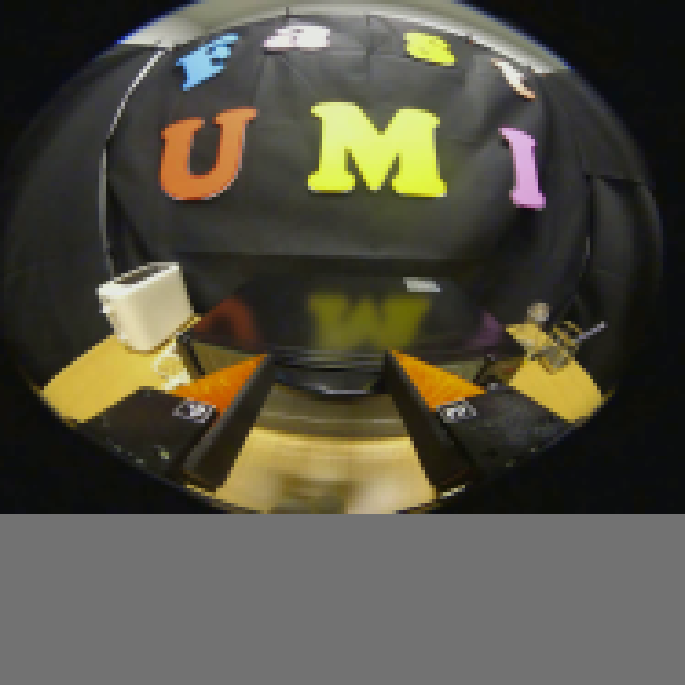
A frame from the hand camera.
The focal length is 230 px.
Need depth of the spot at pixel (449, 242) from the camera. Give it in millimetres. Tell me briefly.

514 millimeters or so.

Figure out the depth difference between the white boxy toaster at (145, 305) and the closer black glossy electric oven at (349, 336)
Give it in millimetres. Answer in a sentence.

It's 136 millimeters farther away.

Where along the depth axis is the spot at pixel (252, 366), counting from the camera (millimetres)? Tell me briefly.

About 115 millimeters.

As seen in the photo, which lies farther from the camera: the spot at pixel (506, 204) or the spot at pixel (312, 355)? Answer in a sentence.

The spot at pixel (506, 204) lies farther out.

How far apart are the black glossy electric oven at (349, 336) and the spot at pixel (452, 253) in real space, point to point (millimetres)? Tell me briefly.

Best guess: 439 millimeters.

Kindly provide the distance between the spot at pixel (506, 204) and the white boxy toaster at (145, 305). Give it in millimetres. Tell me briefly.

~891 millimeters

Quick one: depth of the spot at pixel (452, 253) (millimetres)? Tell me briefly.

518 millimeters, roughly.

